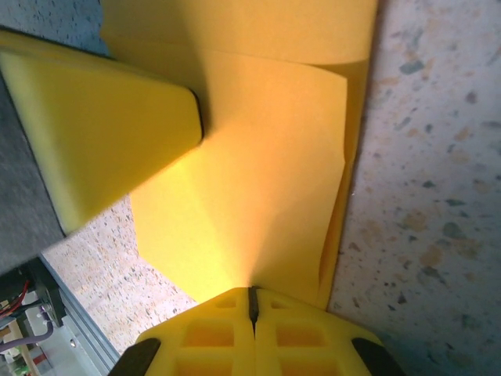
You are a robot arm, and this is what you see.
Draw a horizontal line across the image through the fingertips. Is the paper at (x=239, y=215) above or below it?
above
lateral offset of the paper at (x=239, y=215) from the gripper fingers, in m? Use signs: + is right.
-0.005
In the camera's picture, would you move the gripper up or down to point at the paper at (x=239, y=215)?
up
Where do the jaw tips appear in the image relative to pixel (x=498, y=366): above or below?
above
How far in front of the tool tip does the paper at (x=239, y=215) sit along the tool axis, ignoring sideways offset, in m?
0.005
